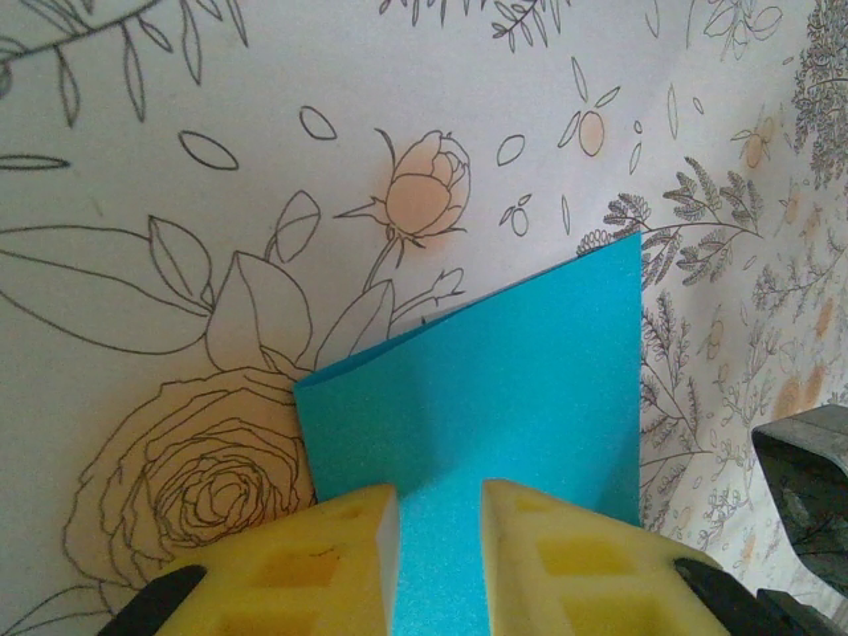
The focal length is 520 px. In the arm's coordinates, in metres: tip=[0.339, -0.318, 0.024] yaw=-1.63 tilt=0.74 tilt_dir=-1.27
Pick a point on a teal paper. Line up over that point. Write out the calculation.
Teal paper: pixel (517, 387)
Spot straight below the gripper: (418, 494)
Error right in the image: about 0.027 m
Error up in the image: about 0.016 m
Image right, in the arm's axes = (cos(yaw), sin(yaw)) = (cos(-1.63), sin(-1.63)) = (-0.059, -0.998)
Image up, in the arm's axes = (-sin(yaw), cos(yaw)) = (0.998, -0.059)
Move = error right * image right + error up * image up = 0.027 * (-0.059, -0.998) + 0.016 * (0.998, -0.059) = (0.014, -0.028) m
New position = tip + move = (0.339, -0.318) + (0.014, -0.028) = (0.353, -0.346) m
Distance to move = sqrt(0.014^2 + (-0.028)^2) = 0.031 m
Lined up before moving (within 0.02 m)? 0.031 >= 0.02, so no
